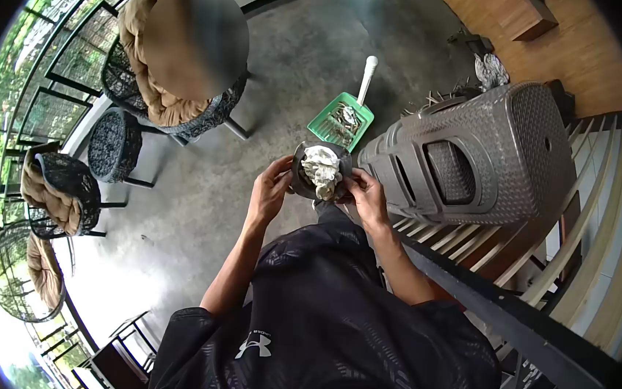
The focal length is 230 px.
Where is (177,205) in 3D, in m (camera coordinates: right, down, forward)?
(-0.940, 0.072, 1.403)

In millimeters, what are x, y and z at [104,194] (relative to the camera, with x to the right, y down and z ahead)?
(-1761, -30, 1334)

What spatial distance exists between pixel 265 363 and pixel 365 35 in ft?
5.841

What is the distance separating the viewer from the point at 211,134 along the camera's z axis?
1379 mm

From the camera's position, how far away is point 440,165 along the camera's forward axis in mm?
537

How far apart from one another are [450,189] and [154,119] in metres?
1.284

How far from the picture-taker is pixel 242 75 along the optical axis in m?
0.890

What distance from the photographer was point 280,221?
138.6cm

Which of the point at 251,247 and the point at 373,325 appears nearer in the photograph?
the point at 373,325

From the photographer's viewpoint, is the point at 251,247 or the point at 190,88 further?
the point at 190,88

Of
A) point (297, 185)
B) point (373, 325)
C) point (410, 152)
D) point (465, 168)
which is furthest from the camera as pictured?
point (410, 152)

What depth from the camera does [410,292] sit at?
14.05 inches

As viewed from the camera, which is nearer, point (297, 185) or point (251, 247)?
point (251, 247)

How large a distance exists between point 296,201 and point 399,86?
1023mm

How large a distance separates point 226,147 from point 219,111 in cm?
53.4

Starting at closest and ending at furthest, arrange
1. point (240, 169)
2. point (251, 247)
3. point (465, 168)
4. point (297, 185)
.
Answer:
1. point (251, 247)
2. point (297, 185)
3. point (465, 168)
4. point (240, 169)

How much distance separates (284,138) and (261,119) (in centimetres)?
22.4

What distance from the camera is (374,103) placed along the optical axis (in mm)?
1260

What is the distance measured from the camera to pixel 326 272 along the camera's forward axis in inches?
13.67

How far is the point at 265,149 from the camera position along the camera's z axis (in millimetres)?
1346

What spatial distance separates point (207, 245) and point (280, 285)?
1261 mm

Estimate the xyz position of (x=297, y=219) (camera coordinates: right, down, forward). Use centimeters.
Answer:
(-8.2, 15.2, 136.8)

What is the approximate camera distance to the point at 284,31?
137.2 centimetres
